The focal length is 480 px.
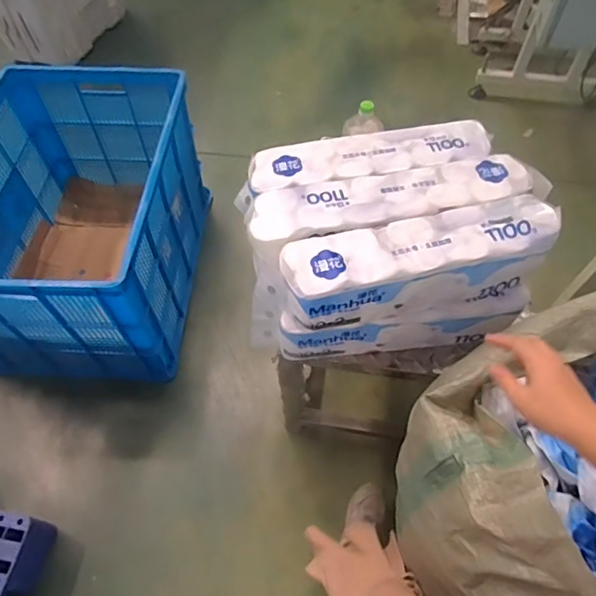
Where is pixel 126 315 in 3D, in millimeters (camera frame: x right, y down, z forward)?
(-408, 42, 1136)

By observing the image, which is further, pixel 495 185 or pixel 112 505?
pixel 112 505

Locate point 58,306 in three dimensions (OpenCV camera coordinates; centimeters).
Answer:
(-55.5, 2.1, 111.0)

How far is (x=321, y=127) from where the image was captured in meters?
2.174

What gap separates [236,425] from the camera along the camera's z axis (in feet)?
4.387

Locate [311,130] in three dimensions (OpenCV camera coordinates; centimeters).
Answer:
(6.0, -76.0, 217.4)

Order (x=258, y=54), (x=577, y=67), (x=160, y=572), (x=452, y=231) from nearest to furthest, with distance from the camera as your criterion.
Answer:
(x=452, y=231) < (x=160, y=572) < (x=577, y=67) < (x=258, y=54)

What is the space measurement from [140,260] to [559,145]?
1536 mm

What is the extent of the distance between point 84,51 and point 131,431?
6.467 ft

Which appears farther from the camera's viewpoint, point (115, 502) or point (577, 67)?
point (577, 67)

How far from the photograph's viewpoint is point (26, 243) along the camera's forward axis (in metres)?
1.562

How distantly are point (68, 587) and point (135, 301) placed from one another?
0.678m

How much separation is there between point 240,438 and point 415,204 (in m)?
0.829

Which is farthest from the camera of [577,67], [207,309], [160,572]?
[577,67]

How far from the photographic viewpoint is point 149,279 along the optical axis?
4.029 ft

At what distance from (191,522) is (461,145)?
107.0 centimetres

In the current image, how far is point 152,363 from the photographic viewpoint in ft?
4.305

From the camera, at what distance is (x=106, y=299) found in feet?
3.465

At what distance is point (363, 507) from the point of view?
1134 millimetres

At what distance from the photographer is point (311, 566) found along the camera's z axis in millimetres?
1045

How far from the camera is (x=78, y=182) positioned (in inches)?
69.89

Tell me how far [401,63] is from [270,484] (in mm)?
1845

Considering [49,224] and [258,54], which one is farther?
[258,54]
